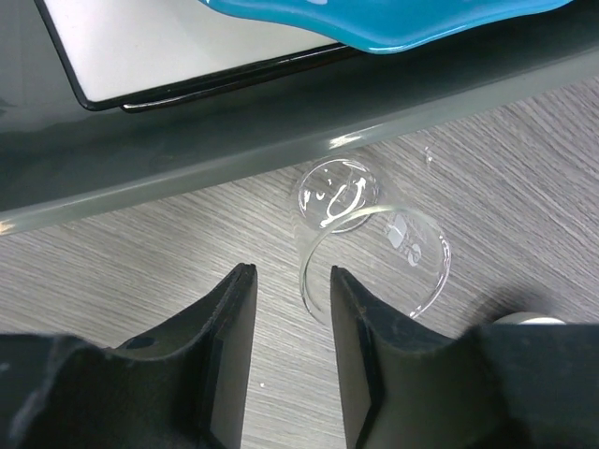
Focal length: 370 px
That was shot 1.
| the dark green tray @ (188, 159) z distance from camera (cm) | 11.9 |
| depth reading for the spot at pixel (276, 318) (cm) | 23.0 |
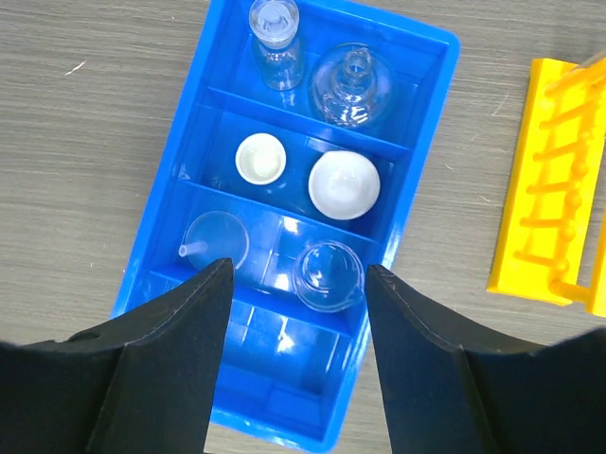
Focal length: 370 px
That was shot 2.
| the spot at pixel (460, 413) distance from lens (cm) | 6.2 |
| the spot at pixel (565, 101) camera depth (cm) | 34.9 |
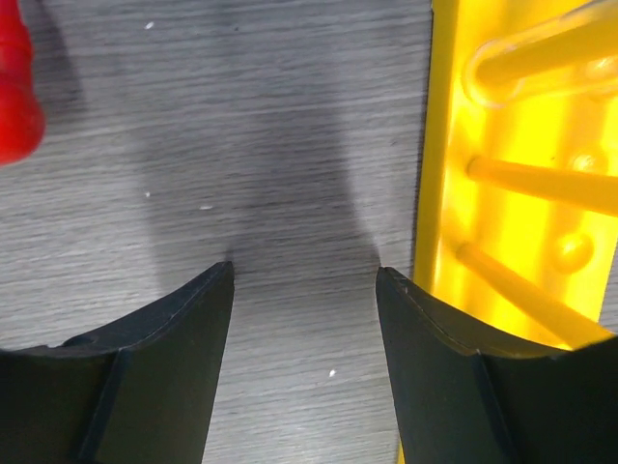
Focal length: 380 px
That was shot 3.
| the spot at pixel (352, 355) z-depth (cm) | 16.7 |
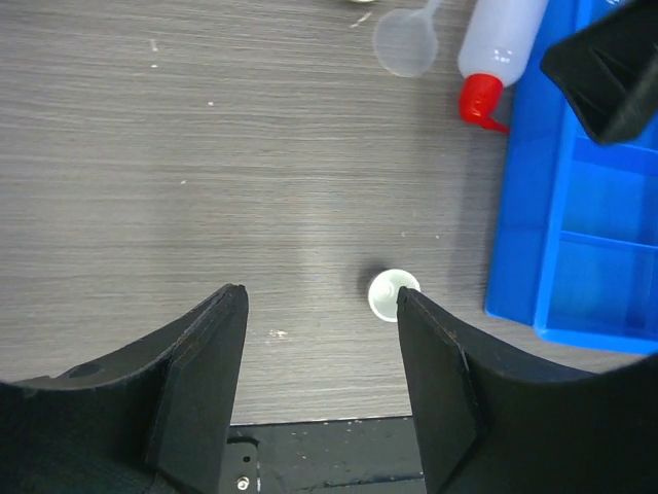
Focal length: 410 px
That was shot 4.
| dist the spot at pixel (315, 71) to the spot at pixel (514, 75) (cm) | 17.7 |
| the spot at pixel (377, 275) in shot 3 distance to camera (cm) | 15.2 |
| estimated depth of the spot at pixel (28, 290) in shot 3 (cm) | 14.8 |
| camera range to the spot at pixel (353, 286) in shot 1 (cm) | 11.2 |
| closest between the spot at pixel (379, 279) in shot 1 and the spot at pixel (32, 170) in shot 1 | spot at pixel (32, 170) in shot 1 |
